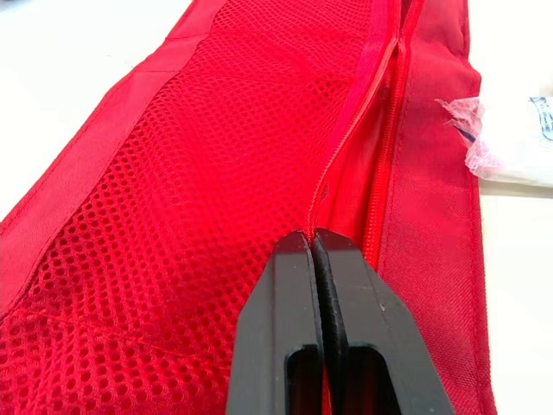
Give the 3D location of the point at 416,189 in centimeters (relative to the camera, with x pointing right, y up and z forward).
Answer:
(4.9, 0.7, 12.0)

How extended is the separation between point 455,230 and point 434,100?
0.196ft

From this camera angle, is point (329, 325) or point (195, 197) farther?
point (195, 197)

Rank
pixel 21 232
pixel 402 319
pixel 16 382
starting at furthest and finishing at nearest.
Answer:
pixel 21 232 → pixel 16 382 → pixel 402 319

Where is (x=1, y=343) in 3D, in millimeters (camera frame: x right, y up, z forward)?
(-76, -37, 92)

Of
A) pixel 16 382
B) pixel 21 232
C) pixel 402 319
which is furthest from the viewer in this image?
pixel 21 232

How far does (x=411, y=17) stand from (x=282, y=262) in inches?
6.31

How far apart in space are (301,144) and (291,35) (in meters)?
0.08

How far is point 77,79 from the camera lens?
177 mm

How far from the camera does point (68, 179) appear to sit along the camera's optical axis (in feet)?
0.42

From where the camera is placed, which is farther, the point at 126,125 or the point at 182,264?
the point at 126,125

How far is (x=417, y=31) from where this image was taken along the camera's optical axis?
166 mm

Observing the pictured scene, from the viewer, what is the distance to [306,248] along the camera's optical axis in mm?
81

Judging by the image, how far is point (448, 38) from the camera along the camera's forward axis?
0.17 m

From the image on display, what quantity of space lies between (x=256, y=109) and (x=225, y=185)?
0.132 ft

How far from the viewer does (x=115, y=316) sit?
3.72 inches

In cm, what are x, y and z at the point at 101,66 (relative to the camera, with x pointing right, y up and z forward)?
(-9.6, 7.7, 18.2)

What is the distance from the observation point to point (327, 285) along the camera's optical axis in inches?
2.76

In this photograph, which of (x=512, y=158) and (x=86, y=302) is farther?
(x=512, y=158)

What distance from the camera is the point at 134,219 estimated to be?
11.5 centimetres

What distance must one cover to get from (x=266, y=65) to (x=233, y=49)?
0.02 m

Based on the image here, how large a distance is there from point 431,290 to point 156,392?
0.08 meters

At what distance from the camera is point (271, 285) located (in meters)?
0.07
